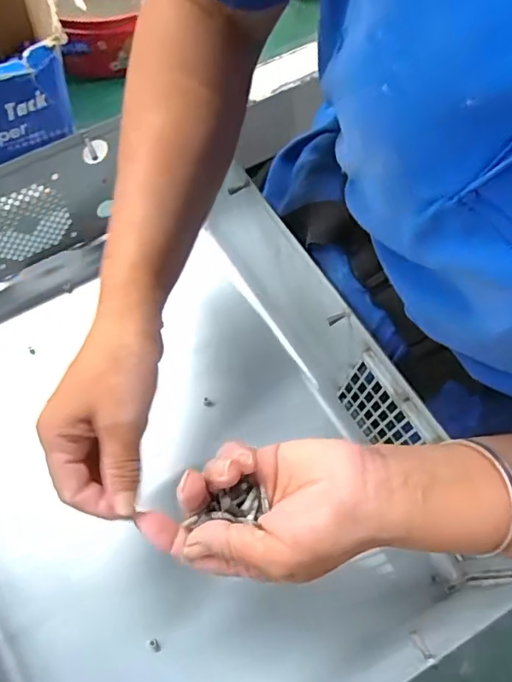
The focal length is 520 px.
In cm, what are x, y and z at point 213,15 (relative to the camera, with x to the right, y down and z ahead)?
(-2.6, -16.6, 28.8)

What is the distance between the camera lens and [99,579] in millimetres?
372

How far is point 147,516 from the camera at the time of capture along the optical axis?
0.271 m

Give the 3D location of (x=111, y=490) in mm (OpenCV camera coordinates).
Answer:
(-77, 79, 259)

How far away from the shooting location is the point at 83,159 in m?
0.422

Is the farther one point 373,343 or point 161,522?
point 373,343

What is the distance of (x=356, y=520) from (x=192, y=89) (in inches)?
9.41

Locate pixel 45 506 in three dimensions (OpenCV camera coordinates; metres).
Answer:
(-0.172, 0.136, 0.392)

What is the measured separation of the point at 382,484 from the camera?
0.844 feet

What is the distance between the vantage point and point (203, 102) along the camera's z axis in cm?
30.0

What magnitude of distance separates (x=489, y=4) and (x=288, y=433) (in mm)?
311

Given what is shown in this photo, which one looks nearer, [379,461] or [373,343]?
[379,461]

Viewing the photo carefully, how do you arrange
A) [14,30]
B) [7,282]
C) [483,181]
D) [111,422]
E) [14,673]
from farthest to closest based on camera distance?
[14,30] → [7,282] → [14,673] → [111,422] → [483,181]

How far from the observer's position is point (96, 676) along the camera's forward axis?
329 mm

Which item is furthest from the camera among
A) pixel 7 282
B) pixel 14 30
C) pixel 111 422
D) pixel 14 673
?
pixel 14 30

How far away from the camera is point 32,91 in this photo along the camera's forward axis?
1.565 ft

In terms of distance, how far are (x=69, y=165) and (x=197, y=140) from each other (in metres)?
0.167

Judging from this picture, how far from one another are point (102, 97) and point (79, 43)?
55 mm

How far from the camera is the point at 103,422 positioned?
0.821ft

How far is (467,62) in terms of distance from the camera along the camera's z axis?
18.7cm

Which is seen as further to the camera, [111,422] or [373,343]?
[373,343]

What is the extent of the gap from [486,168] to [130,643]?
354mm
